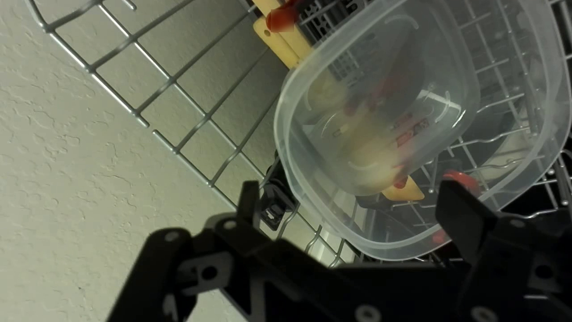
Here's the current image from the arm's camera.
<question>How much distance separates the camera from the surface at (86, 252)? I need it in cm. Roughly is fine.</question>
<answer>31</answer>
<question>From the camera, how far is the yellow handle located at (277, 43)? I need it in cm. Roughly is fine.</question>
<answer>34</answer>
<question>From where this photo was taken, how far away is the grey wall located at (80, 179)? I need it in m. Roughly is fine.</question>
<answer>0.32</answer>
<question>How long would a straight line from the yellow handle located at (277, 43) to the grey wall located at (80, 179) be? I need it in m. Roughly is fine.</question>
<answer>0.24</answer>
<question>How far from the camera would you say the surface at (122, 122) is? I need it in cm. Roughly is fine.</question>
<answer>36</answer>
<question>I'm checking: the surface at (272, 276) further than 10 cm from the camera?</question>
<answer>Nope.</answer>
